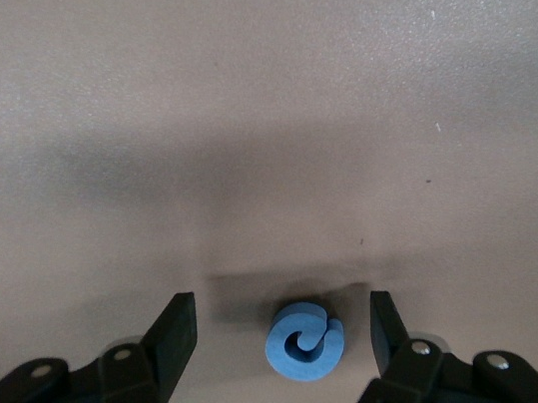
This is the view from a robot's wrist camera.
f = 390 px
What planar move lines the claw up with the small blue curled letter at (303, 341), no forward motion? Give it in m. right by 0.009, down by 0.010
